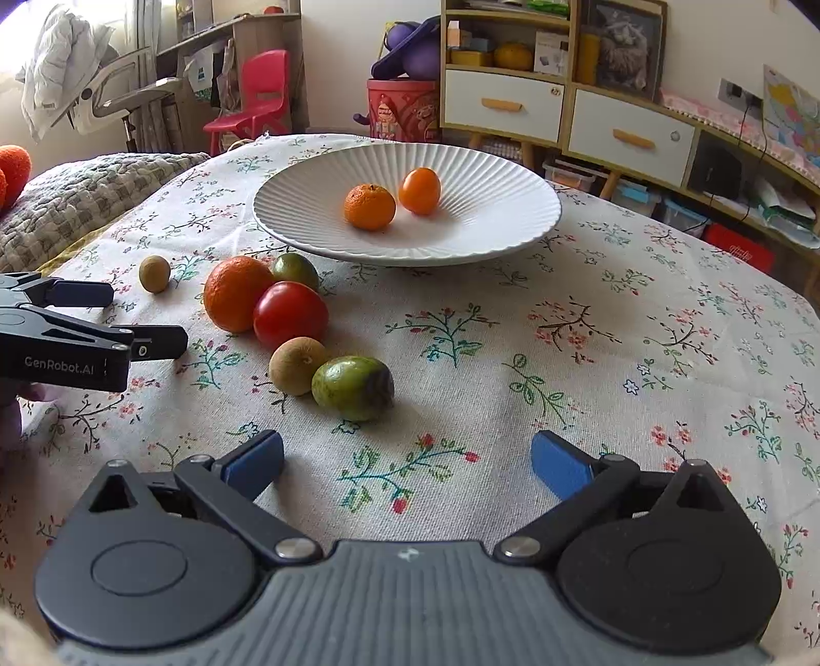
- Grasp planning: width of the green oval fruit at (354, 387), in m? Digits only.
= 0.033
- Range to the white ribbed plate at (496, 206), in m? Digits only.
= 0.266
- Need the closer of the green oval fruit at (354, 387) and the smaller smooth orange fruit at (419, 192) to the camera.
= green oval fruit
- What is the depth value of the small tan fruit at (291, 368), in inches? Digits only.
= 6.2
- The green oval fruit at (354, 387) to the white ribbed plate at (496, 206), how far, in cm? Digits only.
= 19.2
